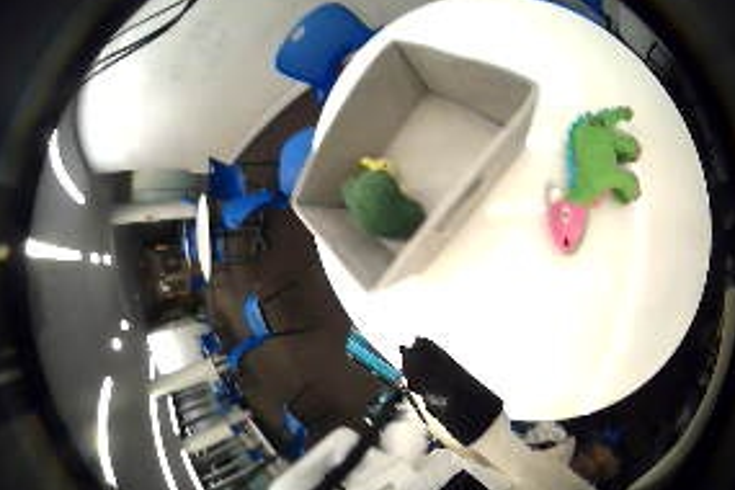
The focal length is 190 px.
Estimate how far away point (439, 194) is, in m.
0.34
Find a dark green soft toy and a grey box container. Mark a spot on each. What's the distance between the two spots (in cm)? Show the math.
Dark green soft toy: at (380, 207), depth ≈ 29.0 cm
Grey box container: at (444, 114), depth ≈ 30.8 cm
Difference across the image ≈ 24.0 cm
Depth difference = 30.8 − 29.0 = 1.8 cm
Distance = √(difference across the image² + depth difference²) = √(24.0² + 1.8²) = 24.1 cm
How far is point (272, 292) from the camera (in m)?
2.42
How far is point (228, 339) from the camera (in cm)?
422.5
